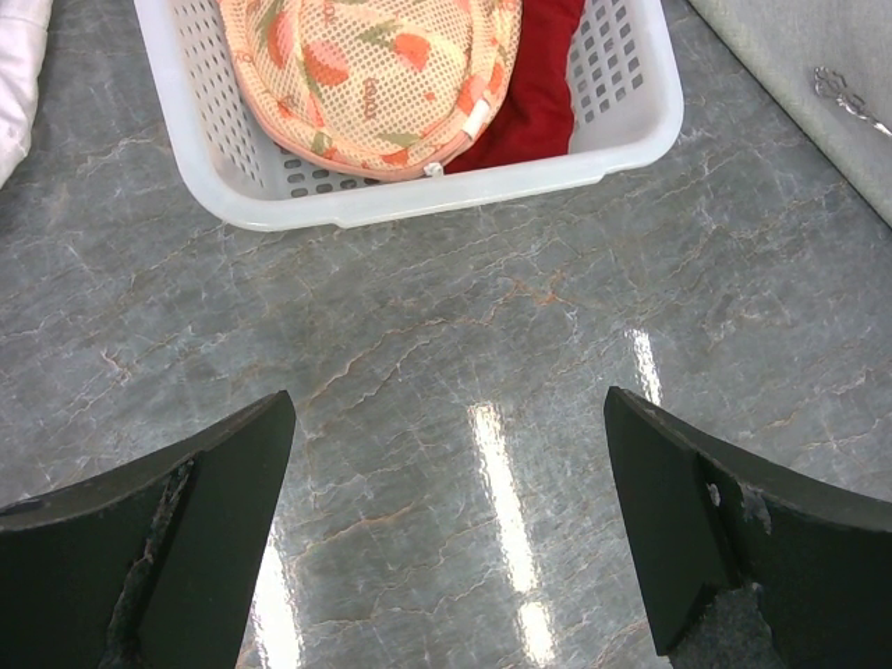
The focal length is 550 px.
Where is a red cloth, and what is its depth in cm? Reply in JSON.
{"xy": [531, 128], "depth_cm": 34.0}
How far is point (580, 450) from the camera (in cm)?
38.1
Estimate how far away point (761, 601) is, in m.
0.07
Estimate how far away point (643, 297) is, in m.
0.40
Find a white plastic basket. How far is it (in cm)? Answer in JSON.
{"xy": [623, 48], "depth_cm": 32.0}
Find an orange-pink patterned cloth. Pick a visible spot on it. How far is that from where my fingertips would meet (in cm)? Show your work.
Where the fingertips would meet: pixel (447, 404), depth ≈ 14.9 cm
Orange-pink patterned cloth: pixel (377, 89), depth ≈ 31.3 cm
Ahead = object depth - fingertip depth = 31.3 - 14.9 = 16.4 cm
Right of the fingertips ≈ -4.3 cm
Down from the fingertips ≈ -16.0 cm
Total distance = sqrt(ahead^2 + right^2 + down^2) = sqrt(16.4^2 + (-4.3)^2 + (-16.0)^2) = 23.3 cm
